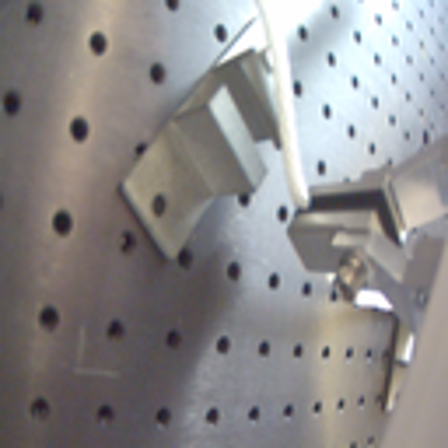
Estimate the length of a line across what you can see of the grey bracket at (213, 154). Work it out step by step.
Actual span ≈ 3.6 cm
Edges: (173, 122), (255, 188)
Span in pixels = sqrt((255 - 173)^2 + (188 - 122)^2) = 105 px
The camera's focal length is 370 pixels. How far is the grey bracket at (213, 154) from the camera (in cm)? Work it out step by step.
Distance from the camera = focal length * actual span / span in pixels = 370 * 3.6 / 105 = 12.7 cm
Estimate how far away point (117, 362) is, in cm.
12.7
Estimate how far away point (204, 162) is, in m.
0.137
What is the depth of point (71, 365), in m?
0.117
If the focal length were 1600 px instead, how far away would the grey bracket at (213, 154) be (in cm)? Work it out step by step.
Distance from the camera = focal length * actual span / span in pixels = 1600 * 3.6 / 105 = 54.9 cm
